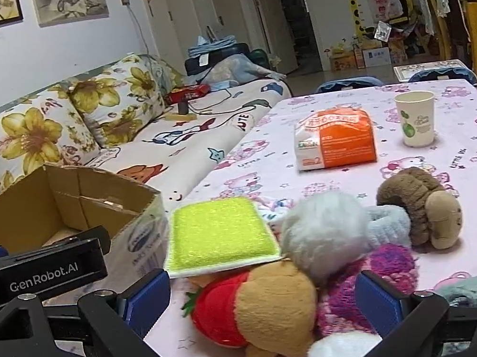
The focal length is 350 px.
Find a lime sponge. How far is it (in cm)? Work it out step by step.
Pixel: (219, 238)
Edges: (168, 244), (268, 226)
Size in pixels = sqrt((268 - 168)**2 + (244 - 226)**2) = 102 px
Physical size ~ 8.0 cm
Depth = focal length * physical size / size in pixels = 350 * 8.0 / 102 = 27.5 cm
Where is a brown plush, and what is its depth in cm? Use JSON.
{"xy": [421, 205], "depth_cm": 26.8}
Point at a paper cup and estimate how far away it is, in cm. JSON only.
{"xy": [415, 118], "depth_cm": 45.3}
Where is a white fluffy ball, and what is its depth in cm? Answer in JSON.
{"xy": [324, 236], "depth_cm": 21.4}
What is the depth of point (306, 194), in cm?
43.8
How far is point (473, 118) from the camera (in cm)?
52.0
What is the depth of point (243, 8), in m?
3.071
